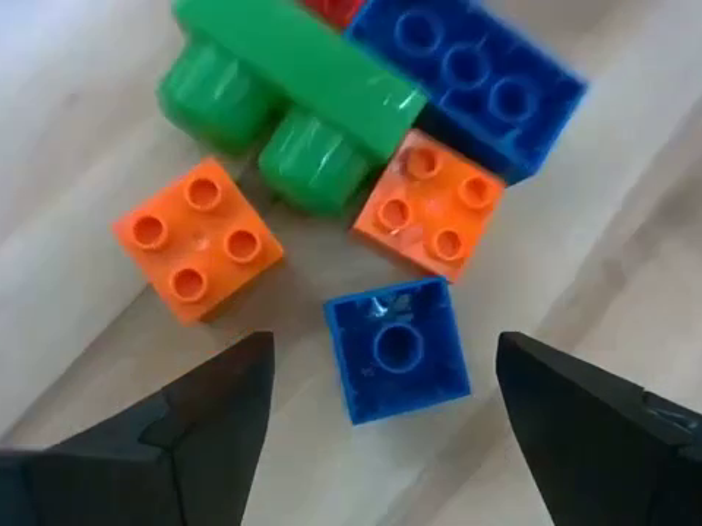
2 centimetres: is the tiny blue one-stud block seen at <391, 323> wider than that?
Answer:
Yes.
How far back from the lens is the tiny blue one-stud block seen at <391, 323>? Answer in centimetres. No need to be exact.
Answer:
12 centimetres.
